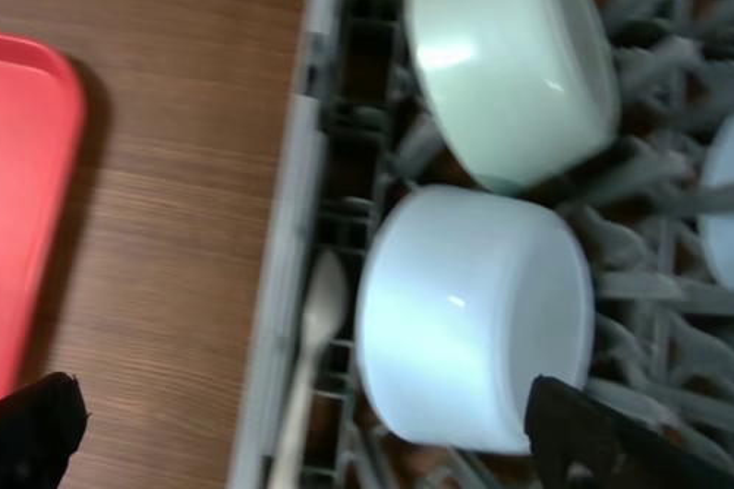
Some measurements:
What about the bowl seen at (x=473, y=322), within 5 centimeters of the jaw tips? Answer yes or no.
no
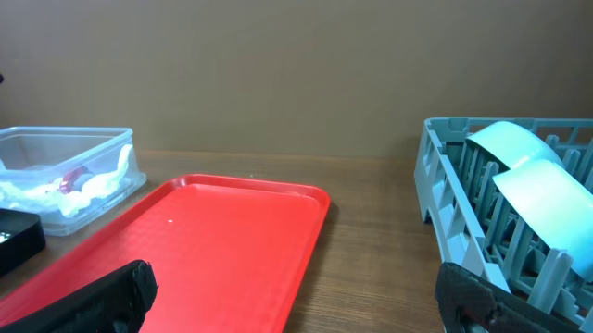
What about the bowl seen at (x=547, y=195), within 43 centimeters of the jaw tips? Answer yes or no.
yes
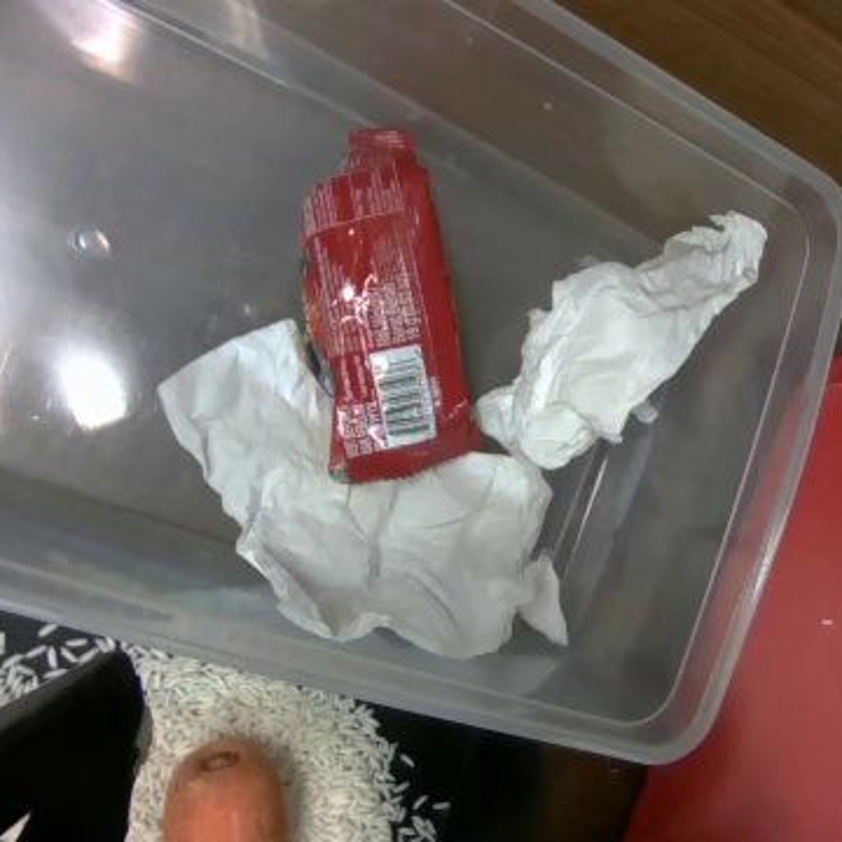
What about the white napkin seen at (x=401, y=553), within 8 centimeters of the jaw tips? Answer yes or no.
no
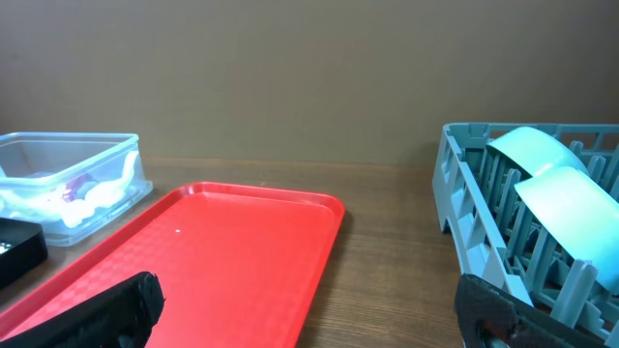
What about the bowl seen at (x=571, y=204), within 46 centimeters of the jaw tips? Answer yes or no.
yes
